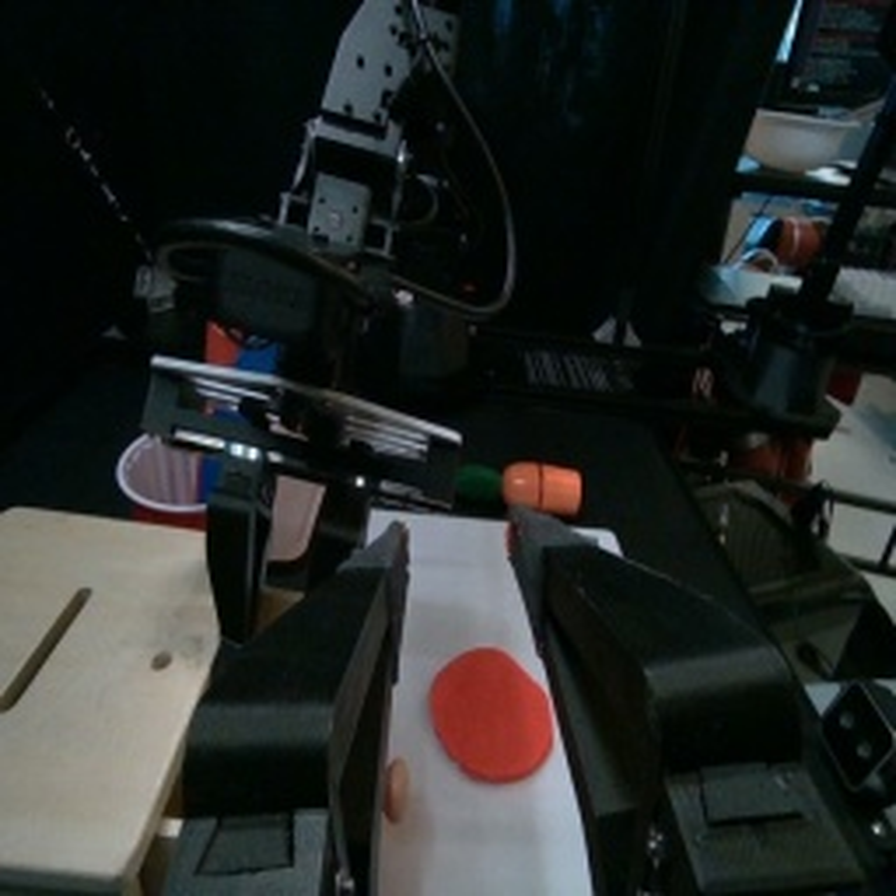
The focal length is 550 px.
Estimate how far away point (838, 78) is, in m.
0.927
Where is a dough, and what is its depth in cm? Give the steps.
Position in the image: (488, 715)
Opposite edges: (451, 759), (533, 677)
Apparent size = sqrt((533 - 451)**2 + (759 - 677)**2) = 116 px
Physical size ~ 7.6 cm
Distance = focal length * physical size / apparent size = 550 * 7.6 / 116 = 36.0 cm
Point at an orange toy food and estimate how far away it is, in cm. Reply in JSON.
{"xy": [530, 484], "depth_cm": 53.1}
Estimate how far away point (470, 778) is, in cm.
33.1
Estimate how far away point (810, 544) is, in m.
0.887
